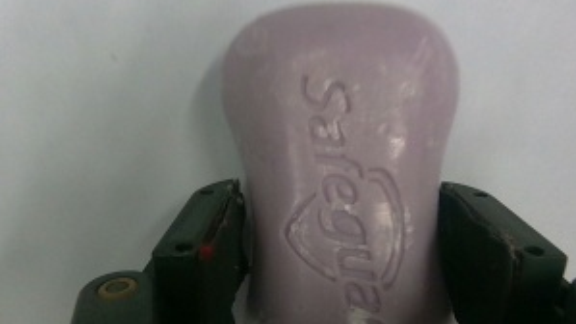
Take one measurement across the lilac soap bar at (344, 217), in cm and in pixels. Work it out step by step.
Physical span ≈ 3.6 cm
Endpoints: (250, 220), (435, 215)
Apparent span = √((435 − 250)² + (220 − 215)²) = 185 px
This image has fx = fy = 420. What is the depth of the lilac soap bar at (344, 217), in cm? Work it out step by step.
Depth = focal length × physical span ÷ apparent span = 420 × 3.6 ÷ 185 = 8.2 cm
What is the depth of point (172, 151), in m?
0.108
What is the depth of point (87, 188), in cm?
10.8
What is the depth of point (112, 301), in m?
0.064
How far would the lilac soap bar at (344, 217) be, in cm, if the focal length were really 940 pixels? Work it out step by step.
Depth = focal length × physical span ÷ apparent span = 940 × 3.6 ÷ 185 = 18.3 cm
